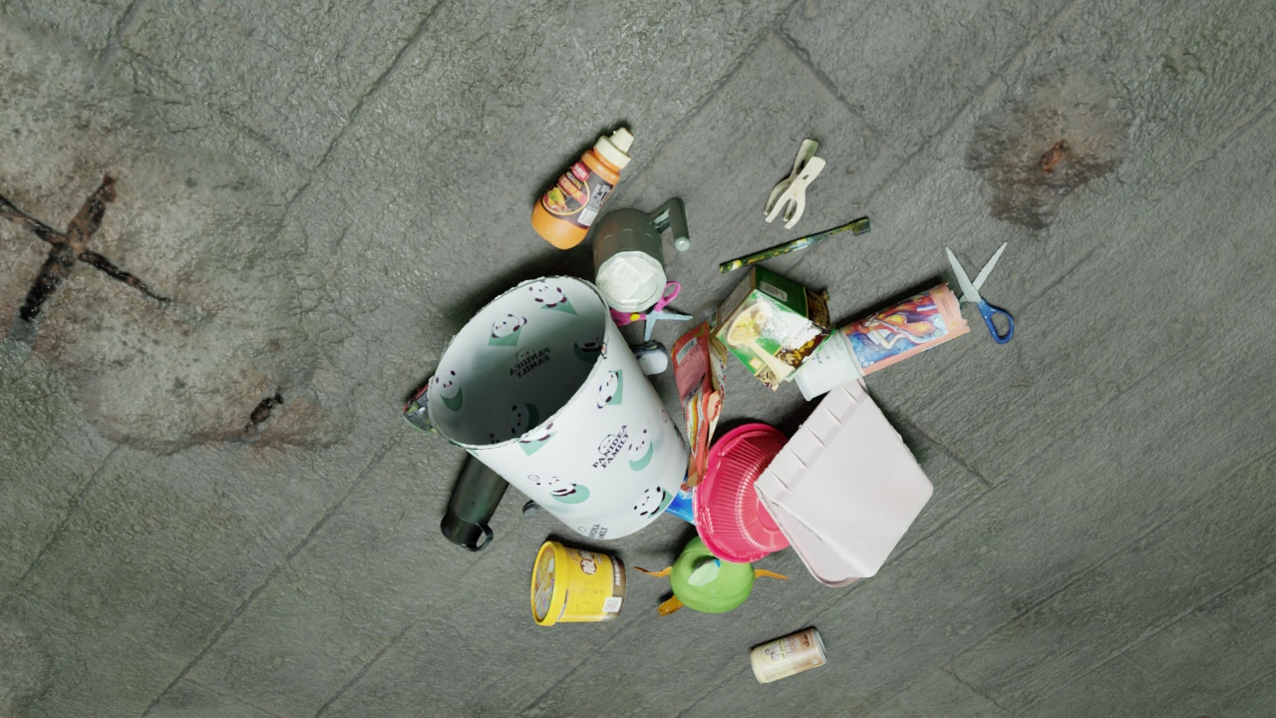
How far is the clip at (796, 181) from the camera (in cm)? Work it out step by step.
Endpoints: (808, 138), (770, 222)
Actual size ~ 10.5 cm
Size in the image = sqrt((808 - 770)**2 + (222 - 138)**2) = 92 px
Focal length ~ 910 px
Distance from the camera = focal length * actual size / size in the image = 910 * 10.5 / 92 = 103.9 cm
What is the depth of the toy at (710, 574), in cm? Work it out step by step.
Endpoints: (635, 568), (786, 578)
Actual size ~ 22.2 cm
Size in the image = sqrt((786 - 635)**2 + (578 - 568)**2) = 151 px
Distance from the camera = focal length * actual size / size in the image = 910 * 22.2 / 151 = 133.8 cm
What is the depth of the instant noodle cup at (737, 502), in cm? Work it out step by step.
Endpoints: (741, 425), (741, 563)
Actual size ~ 18.4 cm
Size in the image = 563 - 425 = 138 px
Distance from the camera = focal length * actual size / size in the image = 910 * 18.4 / 138 = 121.3 cm
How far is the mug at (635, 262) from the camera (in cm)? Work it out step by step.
Endpoints: (633, 208), (633, 314)
Actual size ~ 12.1 cm
Size in the image = 314 - 208 = 106 px
Distance from the camera = focal length * actual size / size in the image = 910 * 12.1 / 106 = 103.9 cm
